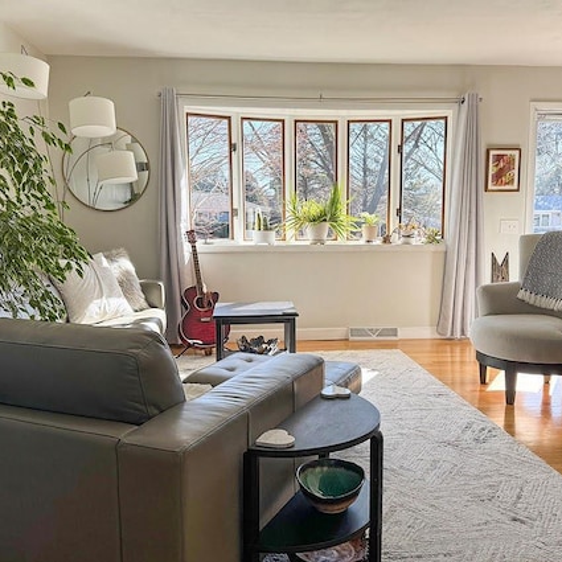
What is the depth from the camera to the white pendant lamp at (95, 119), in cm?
380.1
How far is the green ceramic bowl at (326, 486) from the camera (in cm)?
171.2
